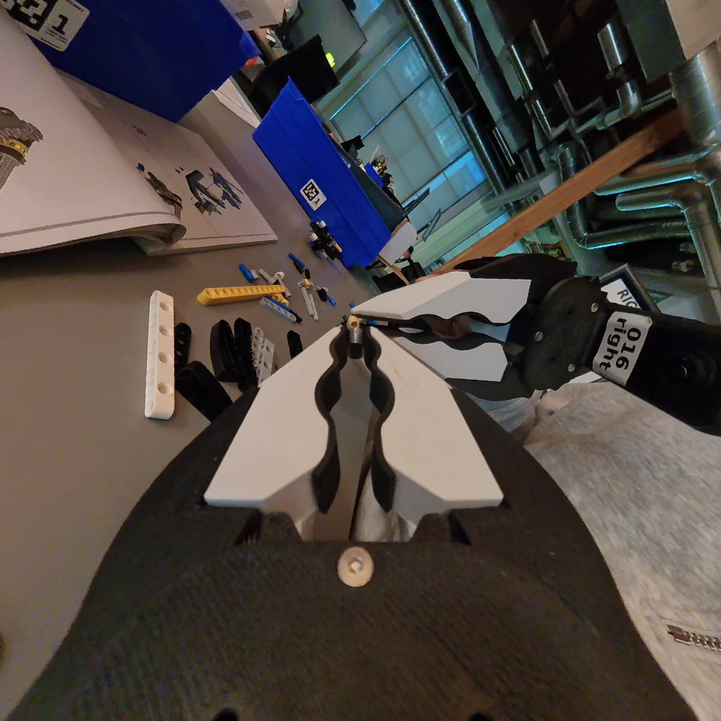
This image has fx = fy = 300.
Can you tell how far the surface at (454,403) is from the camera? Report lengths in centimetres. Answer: roughly 9.0 centimetres
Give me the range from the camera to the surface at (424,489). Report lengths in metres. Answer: roughly 0.066 metres
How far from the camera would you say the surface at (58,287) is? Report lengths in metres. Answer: roughly 0.123 metres
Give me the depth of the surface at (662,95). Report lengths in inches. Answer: roughly 83.9 inches
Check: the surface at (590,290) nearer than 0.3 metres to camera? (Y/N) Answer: Y
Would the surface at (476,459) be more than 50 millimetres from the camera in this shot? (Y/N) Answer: Y
